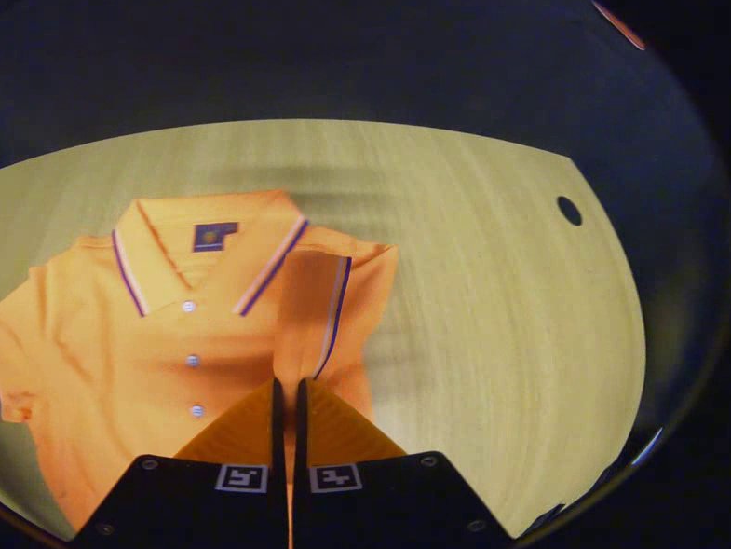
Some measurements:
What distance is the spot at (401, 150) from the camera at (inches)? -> 13.0 in
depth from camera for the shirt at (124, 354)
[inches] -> 6.4 in
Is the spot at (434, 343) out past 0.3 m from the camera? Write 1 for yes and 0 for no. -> 0
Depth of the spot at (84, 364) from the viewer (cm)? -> 14.6 cm
